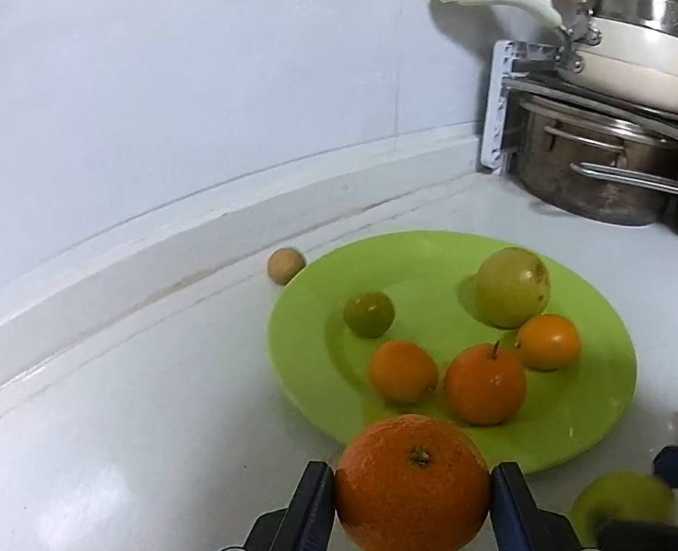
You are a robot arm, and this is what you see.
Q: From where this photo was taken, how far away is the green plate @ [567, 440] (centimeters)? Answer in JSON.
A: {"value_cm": 18.4}
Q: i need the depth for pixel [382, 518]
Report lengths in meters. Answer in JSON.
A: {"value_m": 0.095}
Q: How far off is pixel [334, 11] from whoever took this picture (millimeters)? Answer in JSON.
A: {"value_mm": 342}
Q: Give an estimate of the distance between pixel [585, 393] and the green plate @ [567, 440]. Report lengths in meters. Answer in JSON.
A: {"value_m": 0.042}
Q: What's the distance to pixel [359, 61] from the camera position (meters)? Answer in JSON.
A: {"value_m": 0.383}
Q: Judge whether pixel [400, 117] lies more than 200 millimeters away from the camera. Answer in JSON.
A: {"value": true}
